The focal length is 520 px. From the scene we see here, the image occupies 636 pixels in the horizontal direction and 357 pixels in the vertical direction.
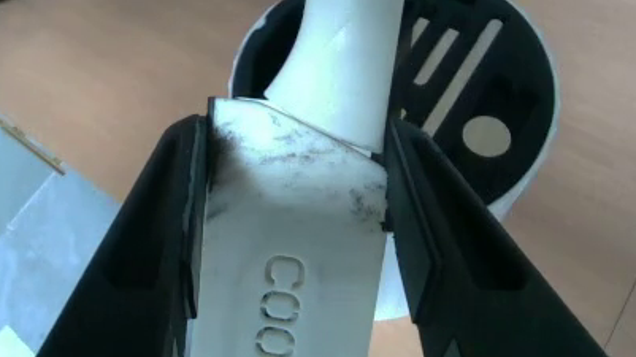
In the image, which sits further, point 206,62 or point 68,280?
point 68,280

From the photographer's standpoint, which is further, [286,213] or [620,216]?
[620,216]

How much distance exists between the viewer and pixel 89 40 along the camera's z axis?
0.557 m

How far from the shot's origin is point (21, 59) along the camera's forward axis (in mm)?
557

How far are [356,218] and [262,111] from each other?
34 mm

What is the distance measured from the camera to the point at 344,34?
12.1cm

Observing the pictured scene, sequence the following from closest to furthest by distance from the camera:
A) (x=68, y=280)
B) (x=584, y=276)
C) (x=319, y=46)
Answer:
(x=319, y=46), (x=584, y=276), (x=68, y=280)

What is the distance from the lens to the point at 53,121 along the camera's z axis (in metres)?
0.516

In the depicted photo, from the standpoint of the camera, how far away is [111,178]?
48.2cm

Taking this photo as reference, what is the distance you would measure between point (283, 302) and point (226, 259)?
0.018 meters

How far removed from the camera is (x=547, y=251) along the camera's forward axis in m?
0.426

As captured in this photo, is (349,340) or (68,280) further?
(68,280)

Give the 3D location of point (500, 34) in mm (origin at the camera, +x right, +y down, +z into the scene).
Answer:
(80, -64, 236)

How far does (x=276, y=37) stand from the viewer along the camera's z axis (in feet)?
0.815

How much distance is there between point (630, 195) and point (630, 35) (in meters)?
0.156

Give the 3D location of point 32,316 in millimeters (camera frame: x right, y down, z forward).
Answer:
(-746, 363, 1301)

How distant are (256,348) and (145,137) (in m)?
0.403

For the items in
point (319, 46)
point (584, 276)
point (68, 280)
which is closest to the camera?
point (319, 46)

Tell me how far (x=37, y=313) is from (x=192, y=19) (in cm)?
109.4

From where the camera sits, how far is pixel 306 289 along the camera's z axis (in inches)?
5.12

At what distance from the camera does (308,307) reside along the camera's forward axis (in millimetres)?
131

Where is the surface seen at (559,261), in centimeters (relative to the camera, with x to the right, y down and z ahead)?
(18.1, 6.2, 42.3)

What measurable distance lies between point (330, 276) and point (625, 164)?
0.403m
